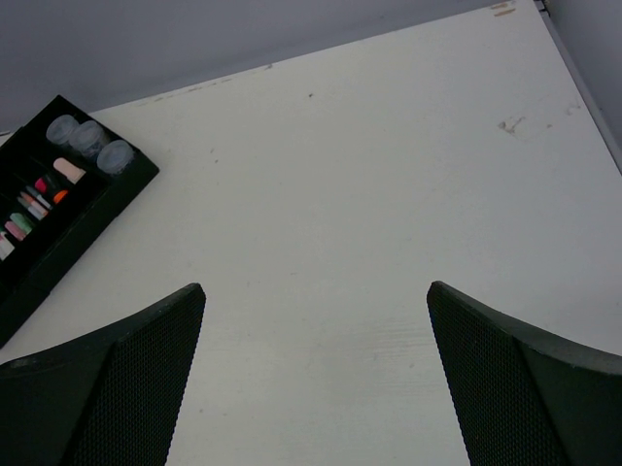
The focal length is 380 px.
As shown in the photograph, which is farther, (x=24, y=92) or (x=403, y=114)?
(x=24, y=92)

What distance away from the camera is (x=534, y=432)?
77mm

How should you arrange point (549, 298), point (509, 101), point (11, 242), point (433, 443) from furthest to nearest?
point (11, 242), point (509, 101), point (549, 298), point (433, 443)

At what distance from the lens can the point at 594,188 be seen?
437 mm

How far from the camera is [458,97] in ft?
1.80

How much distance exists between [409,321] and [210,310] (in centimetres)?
25.4

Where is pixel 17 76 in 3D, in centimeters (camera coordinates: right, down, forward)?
(-58.5, -31.7, 73.5)

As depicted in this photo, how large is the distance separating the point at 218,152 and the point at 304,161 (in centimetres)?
15.8

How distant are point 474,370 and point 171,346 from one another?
8.9 centimetres

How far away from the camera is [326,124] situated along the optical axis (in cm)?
59.3

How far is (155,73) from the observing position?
74.4cm

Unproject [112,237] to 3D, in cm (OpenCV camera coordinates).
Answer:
(-33.0, -0.3, 60.6)

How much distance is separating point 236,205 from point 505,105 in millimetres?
405

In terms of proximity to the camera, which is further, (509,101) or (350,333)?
(509,101)

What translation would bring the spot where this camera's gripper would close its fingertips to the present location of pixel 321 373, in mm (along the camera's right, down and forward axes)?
(4, 132, 276)

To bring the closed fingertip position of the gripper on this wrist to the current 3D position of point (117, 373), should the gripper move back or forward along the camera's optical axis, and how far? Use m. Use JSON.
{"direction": "back", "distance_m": 0.063}

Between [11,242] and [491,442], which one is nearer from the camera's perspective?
[491,442]

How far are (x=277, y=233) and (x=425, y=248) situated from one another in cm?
19.6

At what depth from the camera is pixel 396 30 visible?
2.133 feet

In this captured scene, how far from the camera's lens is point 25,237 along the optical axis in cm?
58.9

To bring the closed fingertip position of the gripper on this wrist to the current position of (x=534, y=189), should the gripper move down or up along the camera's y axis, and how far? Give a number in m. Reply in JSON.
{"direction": "up", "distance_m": 0.077}

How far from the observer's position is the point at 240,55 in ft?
2.36

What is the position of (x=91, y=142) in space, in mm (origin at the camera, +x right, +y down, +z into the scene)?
(-396, -169, 661)

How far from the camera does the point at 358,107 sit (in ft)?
1.94

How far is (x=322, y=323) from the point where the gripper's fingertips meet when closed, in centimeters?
31.2

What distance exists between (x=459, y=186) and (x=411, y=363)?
0.748 ft

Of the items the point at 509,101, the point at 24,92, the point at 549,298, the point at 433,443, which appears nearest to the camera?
the point at 433,443
